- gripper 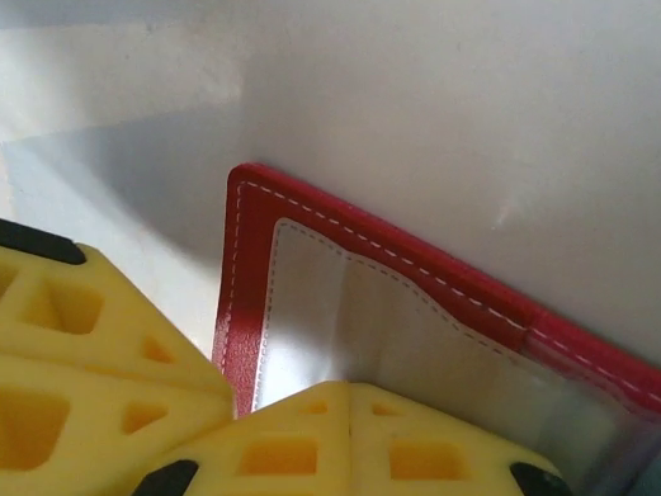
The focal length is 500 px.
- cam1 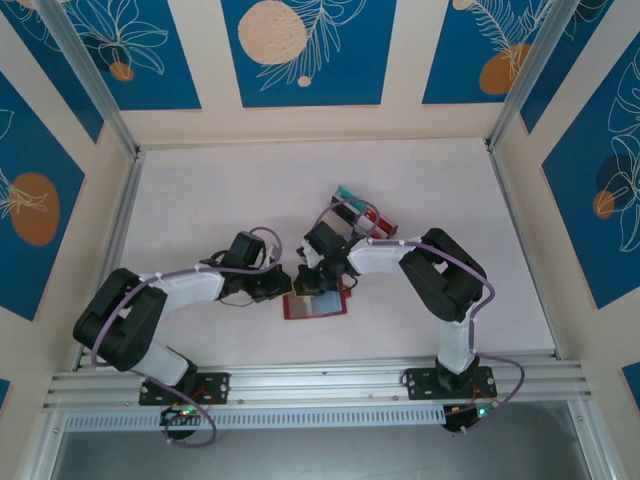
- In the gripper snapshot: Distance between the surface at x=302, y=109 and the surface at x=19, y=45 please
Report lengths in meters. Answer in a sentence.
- It comes to 0.114 meters.
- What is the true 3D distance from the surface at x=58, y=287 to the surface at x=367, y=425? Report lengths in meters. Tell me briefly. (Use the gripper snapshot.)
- Around 0.052 meters.
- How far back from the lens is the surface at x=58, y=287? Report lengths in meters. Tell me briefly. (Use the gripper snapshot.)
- Close to 0.080 meters.
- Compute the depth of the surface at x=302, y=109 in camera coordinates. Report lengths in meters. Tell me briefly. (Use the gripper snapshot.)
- Roughly 0.081 meters from the viewpoint.
